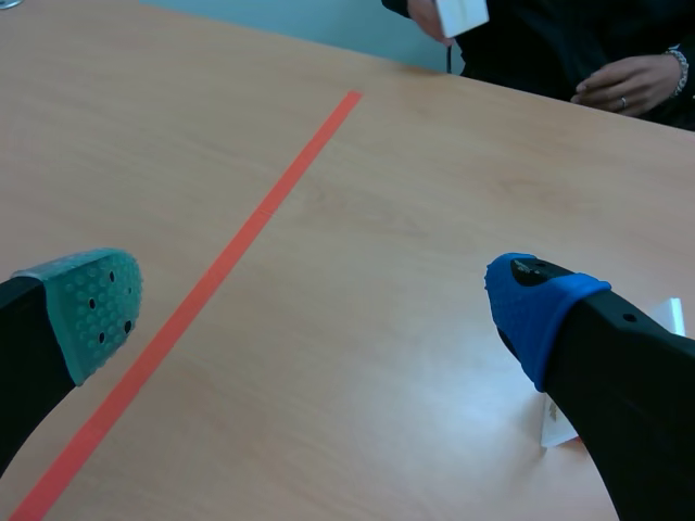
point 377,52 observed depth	109.7 cm.
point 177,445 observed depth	32.0 cm.
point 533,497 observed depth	30.3 cm.
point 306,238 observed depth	43.5 cm.
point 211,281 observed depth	40.4 cm.
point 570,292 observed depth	8.5 cm.
